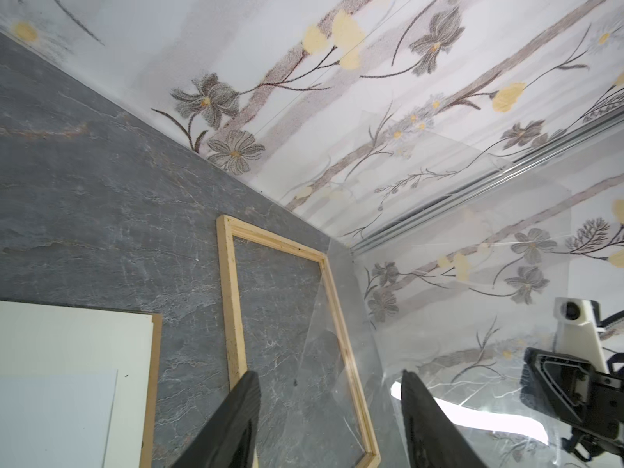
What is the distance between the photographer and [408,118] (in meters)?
0.572

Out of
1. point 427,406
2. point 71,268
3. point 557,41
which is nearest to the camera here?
point 427,406

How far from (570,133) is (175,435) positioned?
1126 mm

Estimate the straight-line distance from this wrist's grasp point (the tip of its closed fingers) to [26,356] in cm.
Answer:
26.4

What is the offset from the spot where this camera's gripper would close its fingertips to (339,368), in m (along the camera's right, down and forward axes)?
(0.057, 0.226, 0.477)

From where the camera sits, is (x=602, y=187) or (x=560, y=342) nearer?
(x=560, y=342)

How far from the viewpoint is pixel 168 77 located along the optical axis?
41.0cm

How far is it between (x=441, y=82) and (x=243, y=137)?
0.415 metres

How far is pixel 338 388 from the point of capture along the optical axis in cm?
53.8

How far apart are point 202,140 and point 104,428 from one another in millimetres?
417

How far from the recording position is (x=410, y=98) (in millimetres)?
530

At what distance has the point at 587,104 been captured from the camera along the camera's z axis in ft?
2.106

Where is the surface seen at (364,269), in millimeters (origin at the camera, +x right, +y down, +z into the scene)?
(203, 123, 969)

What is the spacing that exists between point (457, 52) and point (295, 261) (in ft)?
1.673

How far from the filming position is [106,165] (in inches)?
13.49

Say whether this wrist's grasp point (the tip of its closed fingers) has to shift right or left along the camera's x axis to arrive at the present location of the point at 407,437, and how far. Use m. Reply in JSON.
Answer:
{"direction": "right", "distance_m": 0.024}

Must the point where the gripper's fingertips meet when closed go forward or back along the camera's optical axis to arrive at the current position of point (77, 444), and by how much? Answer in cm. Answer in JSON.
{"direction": "forward", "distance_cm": 13.0}

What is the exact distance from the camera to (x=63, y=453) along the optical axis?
217 mm

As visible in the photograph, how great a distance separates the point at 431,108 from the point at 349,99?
0.202 m

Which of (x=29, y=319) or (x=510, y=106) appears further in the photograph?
(x=510, y=106)

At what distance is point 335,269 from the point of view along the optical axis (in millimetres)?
776

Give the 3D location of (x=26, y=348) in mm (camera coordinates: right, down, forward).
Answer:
(-222, 83, 224)

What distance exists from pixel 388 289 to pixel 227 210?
0.625 m

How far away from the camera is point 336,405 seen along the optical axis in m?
0.510

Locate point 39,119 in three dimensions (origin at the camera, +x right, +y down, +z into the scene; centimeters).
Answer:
(-29.1, -11.6, 30.4)

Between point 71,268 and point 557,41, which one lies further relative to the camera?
point 557,41

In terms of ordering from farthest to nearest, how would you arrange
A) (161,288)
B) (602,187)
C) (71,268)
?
(602,187) > (161,288) > (71,268)
